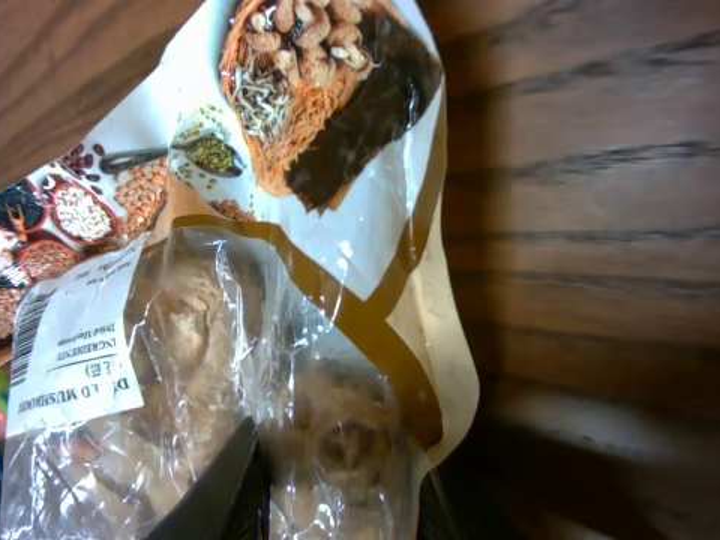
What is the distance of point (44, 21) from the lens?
14.0 cm

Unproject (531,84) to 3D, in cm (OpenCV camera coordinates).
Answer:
(2.3, -2.5, 6.7)

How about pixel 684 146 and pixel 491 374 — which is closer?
pixel 684 146

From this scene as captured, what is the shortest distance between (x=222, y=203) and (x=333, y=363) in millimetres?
45

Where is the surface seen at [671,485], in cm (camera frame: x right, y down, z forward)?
(4.6, 3.2, 7.3)

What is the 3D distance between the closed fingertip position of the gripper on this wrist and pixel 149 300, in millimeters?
55

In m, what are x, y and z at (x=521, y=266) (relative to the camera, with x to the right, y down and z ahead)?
(0.025, -0.001, 0.076)

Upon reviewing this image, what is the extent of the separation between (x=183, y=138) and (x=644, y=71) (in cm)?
8.6

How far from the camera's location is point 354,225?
7.5cm

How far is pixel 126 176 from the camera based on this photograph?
12.6cm

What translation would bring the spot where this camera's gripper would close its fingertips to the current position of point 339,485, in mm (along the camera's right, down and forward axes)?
(1, 0, -18)

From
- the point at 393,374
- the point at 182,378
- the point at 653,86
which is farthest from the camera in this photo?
the point at 182,378

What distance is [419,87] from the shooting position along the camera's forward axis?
0.235ft

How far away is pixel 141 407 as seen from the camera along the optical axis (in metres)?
0.106

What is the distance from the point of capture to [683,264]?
0.063 meters

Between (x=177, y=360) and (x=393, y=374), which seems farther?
(x=177, y=360)

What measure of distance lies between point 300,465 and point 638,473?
5.2 cm

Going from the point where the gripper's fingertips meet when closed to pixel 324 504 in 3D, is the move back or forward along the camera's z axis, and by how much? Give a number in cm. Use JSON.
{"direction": "back", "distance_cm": 1.8}

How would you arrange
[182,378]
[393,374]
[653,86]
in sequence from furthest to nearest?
[182,378]
[393,374]
[653,86]

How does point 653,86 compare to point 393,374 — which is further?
point 393,374

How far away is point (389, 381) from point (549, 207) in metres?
0.036

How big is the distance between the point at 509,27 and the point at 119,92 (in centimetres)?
10.6

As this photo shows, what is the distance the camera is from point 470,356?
84mm

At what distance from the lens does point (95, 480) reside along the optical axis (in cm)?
10.9

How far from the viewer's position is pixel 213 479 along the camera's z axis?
6.8 centimetres

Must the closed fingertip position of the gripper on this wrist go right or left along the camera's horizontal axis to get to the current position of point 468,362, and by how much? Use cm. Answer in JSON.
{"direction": "right", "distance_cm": 2.3}

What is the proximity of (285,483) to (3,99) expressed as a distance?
0.606 ft
